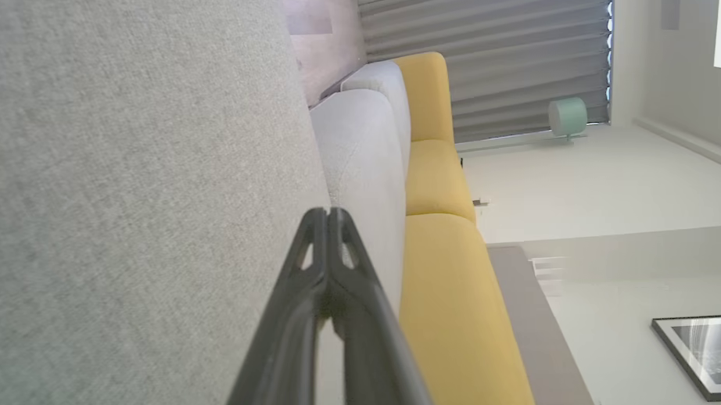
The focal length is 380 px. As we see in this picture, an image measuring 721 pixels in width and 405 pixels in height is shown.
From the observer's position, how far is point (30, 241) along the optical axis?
10.8cm

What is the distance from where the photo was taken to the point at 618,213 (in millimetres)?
2121

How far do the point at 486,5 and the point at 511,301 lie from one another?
8.826ft

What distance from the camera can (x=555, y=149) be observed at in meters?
3.177

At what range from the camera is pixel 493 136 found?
3.727 m

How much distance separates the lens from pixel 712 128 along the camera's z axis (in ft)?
8.844

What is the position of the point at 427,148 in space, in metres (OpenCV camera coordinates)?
(0.448, -0.365, 2.629)

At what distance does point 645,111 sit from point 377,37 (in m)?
2.404

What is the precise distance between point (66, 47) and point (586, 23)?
157.05 inches

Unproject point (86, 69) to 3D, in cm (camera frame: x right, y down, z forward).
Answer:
(-10.3, -5.0, 13.1)

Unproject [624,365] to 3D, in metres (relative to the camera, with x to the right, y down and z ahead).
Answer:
(1.037, 0.643, 1.585)

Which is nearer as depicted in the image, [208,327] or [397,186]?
[208,327]

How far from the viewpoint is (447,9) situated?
332.3 cm

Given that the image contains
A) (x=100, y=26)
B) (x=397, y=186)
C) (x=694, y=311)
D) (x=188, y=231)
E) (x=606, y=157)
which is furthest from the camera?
(x=606, y=157)

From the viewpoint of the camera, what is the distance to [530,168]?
2.919 m

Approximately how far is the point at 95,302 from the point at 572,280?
228.9 centimetres

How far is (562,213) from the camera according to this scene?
2228mm

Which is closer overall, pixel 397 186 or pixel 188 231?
pixel 188 231

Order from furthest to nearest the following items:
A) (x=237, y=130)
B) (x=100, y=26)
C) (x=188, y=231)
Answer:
(x=237, y=130) > (x=188, y=231) > (x=100, y=26)

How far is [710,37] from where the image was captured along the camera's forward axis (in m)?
2.593

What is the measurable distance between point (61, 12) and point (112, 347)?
125 millimetres

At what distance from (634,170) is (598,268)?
0.963m

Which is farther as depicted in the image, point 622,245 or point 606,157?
point 606,157
